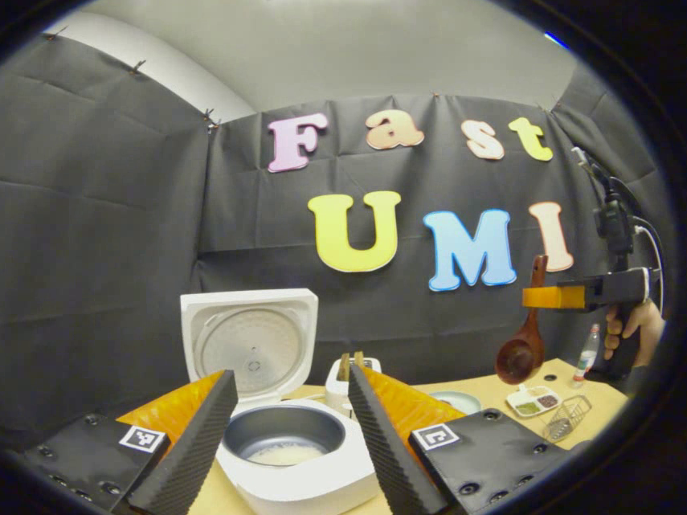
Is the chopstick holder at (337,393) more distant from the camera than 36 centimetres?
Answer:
yes
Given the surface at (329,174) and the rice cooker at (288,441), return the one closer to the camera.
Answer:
The rice cooker at (288,441) is closer.
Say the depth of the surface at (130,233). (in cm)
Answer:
That's 67.7 centimetres.
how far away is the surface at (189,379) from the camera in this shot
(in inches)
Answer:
Close to 32.6 inches.
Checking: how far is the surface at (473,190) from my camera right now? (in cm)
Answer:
About 88.7 centimetres.
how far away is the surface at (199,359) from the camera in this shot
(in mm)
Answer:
362 millimetres or so.
